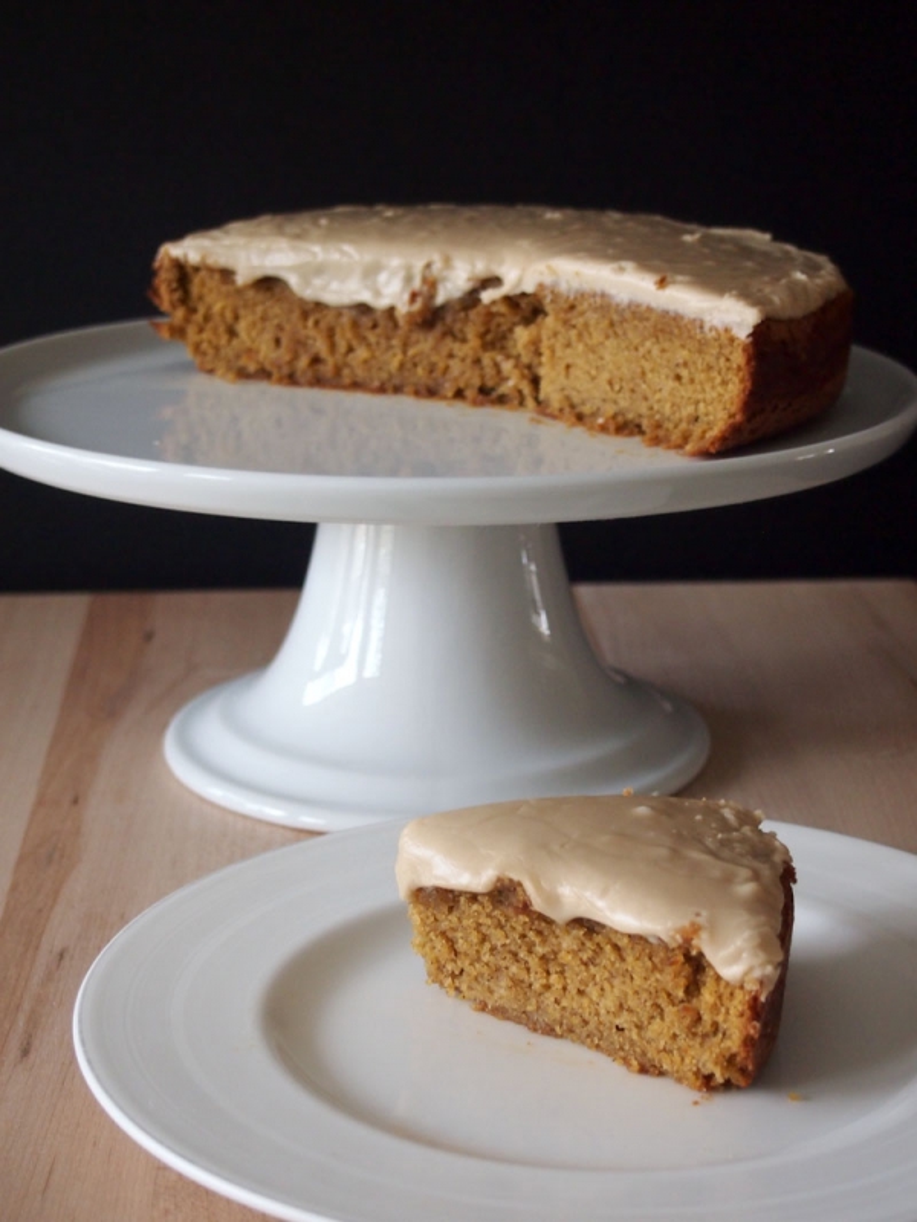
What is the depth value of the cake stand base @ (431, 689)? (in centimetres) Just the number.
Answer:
75
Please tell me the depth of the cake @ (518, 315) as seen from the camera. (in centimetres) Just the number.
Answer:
79
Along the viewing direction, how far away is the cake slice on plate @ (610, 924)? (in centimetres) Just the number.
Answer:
59
